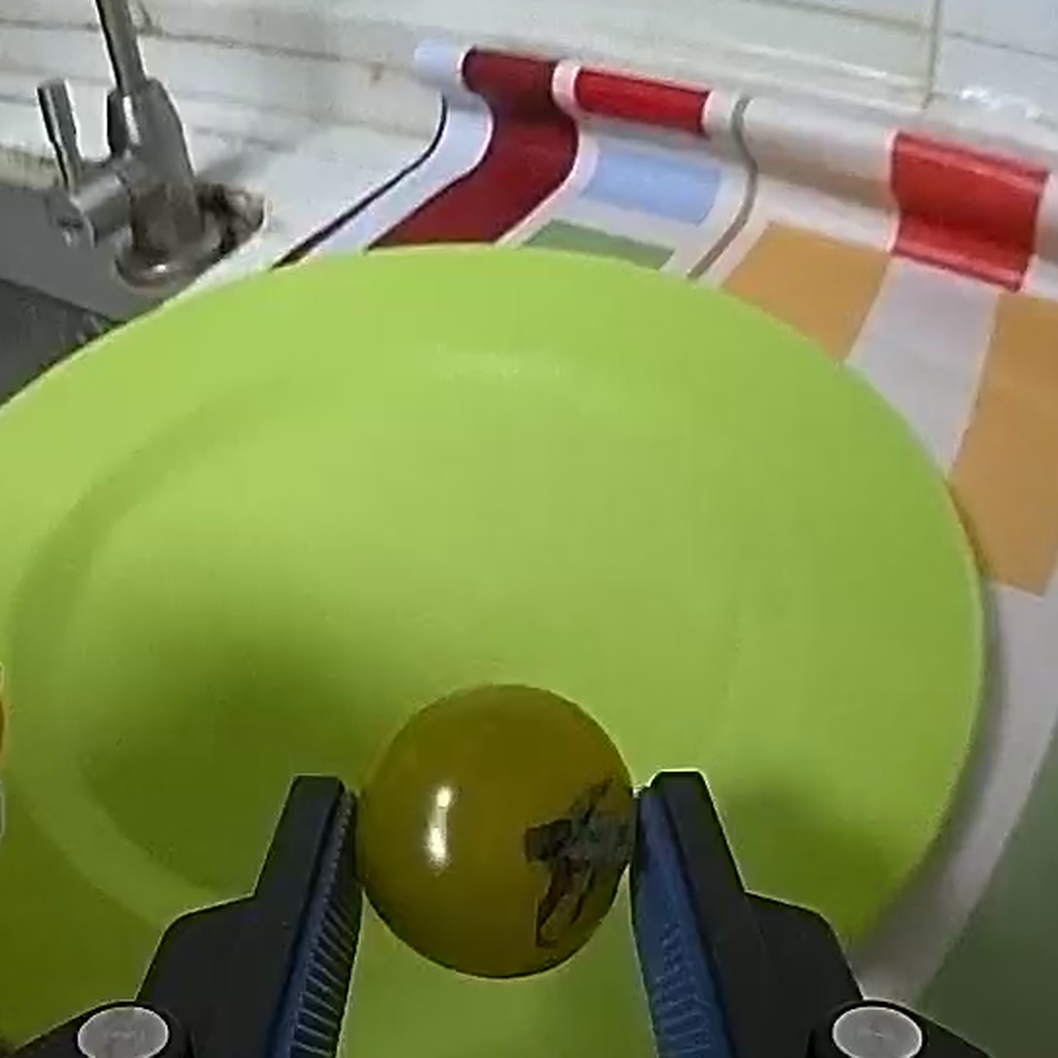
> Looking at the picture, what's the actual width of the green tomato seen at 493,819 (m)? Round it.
Best guess: 0.03 metres.
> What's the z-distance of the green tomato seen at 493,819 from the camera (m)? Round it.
The green tomato seen at 493,819 sits about 0.11 metres away.
